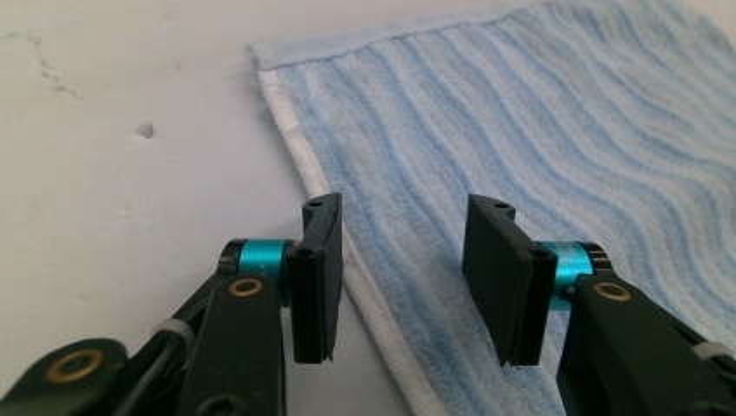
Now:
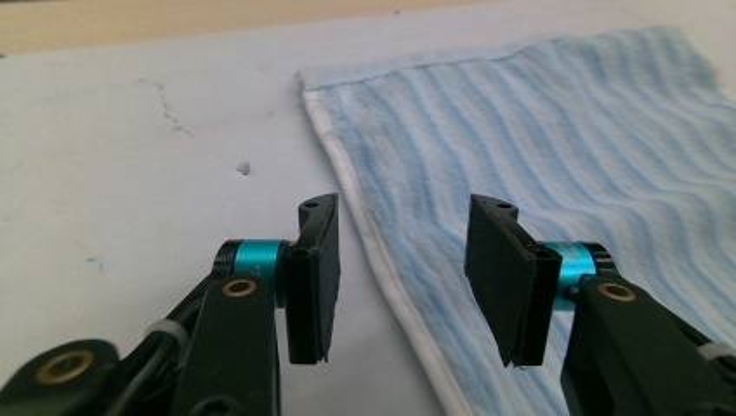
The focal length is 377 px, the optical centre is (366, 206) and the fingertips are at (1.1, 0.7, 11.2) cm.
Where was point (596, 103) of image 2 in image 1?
[602, 69]
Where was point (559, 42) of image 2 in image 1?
[551, 5]
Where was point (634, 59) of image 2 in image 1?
[637, 21]
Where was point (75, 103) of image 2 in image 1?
out of view
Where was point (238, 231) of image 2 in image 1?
[139, 204]
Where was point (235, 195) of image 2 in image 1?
[134, 162]
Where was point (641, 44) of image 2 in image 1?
[641, 5]
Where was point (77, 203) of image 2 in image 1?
out of view
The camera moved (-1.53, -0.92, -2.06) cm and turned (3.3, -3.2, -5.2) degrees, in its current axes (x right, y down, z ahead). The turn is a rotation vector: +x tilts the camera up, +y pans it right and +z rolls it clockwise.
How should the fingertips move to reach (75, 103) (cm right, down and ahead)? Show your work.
Same point in image 1: out of view, so can't triangulate
Depth ≈ 15.6 cm
Right of the camera ≈ -12.2 cm
Down from the camera ≈ -4.3 cm
From the fingertips = (right, down, depth) - fingertips = (-12.2, -4.3, 15.6) - (1.1, 0.7, 11.2) = (-13.3, -5.0, 4.4) cm
Is that point where the fingertips would close? no
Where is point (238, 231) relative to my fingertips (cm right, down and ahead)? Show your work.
Same point in image 1: (139, 204)
Lens distortion: small
Without the rotation = (139, 204) rotated by (-3.3, 3.2, 5.2) degrees = (167, 206)
Shift in x = 167 - 238 = -71 px
Pixels from centre = 167 - 366 = -199 px
Depth = (focal length * move right - pixels from centre * move ahead) / shift = (377 * (-1.53) - (-199) * (-2.06)) / (-71) = (-576.81 - 409.94) / (-71) = -986.75 / (-71) = 13.9 cm
Right of the camera = (x - centre x) * depth / focal length = (238 - 366) * 13.9 / 377 = -4.7 cm
Down from the camera = (y - centre y) * depth / focal length = (231 - 206) * 13.9 / 377 = 0.9 cm
From the fingertips = (right, down, depth) - fingertips = (-4.7, 0.9, 13.9) - (1.1, 0.7, 11.2) = (-5.8, 0.2, 2.7) cm
Is that point where the fingertips would close? no
